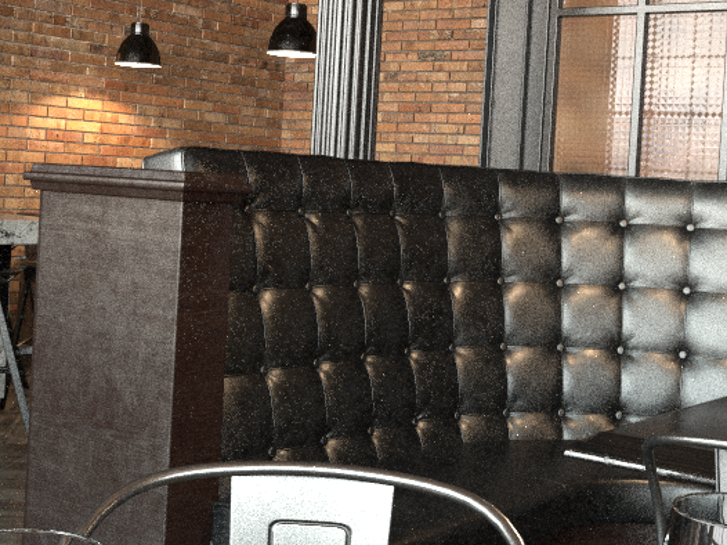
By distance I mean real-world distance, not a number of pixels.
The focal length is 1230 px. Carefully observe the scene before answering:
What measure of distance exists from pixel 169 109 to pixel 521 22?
15.1ft

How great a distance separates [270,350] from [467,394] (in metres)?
0.71

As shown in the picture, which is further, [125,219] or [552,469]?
[552,469]

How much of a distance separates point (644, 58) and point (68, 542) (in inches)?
145

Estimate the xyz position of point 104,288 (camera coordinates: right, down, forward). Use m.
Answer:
(-0.52, 0.03, 2.49)

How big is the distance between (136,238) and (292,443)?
591 millimetres

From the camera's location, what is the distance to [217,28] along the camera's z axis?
8.72 metres

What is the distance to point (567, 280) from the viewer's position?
334 centimetres

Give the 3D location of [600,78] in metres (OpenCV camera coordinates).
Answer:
(0.80, -0.65, 4.07)

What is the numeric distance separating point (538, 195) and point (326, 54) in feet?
2.63

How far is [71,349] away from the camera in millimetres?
2554

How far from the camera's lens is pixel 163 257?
2381mm

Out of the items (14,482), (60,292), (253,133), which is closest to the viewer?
(60,292)

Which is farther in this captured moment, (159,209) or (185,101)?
(185,101)

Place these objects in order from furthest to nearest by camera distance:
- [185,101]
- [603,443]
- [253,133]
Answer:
[253,133] → [185,101] → [603,443]

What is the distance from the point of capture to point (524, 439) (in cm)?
324

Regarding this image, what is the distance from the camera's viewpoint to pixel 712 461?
6.35ft

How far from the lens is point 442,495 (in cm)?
128

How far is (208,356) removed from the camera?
2440mm

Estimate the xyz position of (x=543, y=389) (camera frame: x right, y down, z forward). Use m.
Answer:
(0.48, 0.31, 3.27)

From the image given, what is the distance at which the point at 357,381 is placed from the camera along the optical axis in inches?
114

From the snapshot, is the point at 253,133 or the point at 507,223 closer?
the point at 507,223

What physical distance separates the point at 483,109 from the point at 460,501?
10.3 ft
